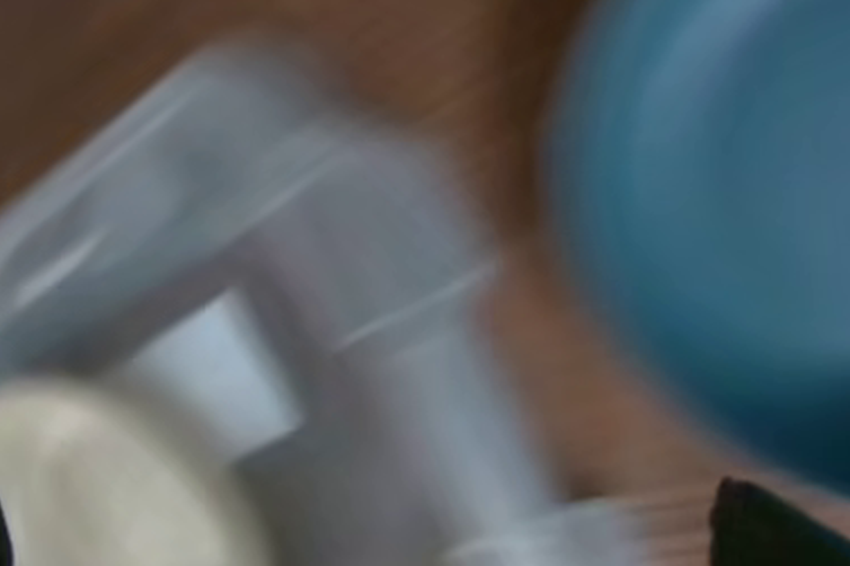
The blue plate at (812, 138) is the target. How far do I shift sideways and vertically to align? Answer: Right by 15.6 centimeters and up by 0.6 centimeters
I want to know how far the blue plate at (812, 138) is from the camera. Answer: 24.3 centimeters
